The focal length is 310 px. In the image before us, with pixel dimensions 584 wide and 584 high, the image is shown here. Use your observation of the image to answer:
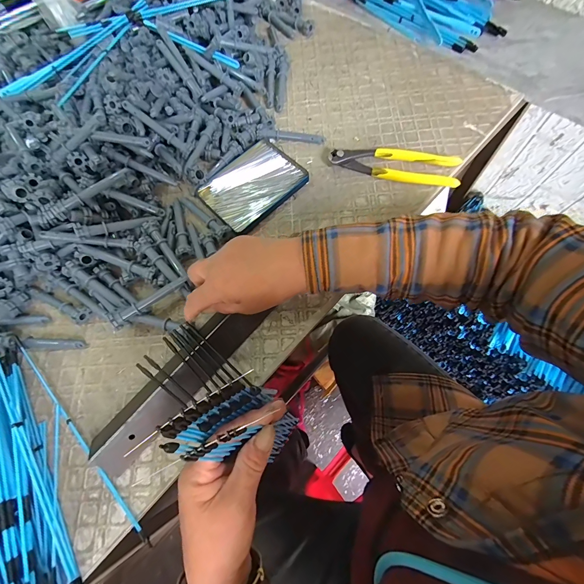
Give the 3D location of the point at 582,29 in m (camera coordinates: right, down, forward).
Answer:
(0.441, -0.398, 0.468)

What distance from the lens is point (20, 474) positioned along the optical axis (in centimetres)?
29.2

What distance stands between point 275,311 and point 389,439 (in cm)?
25.0

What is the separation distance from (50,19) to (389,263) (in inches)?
25.93

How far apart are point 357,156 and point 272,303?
256 millimetres

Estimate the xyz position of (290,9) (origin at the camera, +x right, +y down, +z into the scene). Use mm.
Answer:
(-3, -490, 534)

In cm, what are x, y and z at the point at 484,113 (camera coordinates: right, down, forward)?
(26.8, -24.9, 43.0)

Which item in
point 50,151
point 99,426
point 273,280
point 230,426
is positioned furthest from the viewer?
point 50,151

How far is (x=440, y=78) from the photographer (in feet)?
1.519

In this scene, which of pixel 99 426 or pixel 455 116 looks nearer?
pixel 99 426

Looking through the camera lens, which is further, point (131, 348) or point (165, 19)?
point (165, 19)

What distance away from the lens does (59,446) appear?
0.321m

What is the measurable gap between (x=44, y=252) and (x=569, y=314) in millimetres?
501

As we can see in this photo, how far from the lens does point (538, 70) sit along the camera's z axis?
444 mm

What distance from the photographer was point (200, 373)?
1.032 feet

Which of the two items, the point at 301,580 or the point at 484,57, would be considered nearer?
the point at 301,580

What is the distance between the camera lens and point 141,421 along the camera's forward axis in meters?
0.306

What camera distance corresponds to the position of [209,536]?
8.48 inches

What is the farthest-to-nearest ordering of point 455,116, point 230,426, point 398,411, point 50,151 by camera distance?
point 398,411 > point 455,116 > point 50,151 > point 230,426

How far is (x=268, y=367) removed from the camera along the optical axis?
13.21 inches

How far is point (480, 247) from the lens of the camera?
250 millimetres

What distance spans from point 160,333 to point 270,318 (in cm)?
13.0

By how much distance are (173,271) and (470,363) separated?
829mm
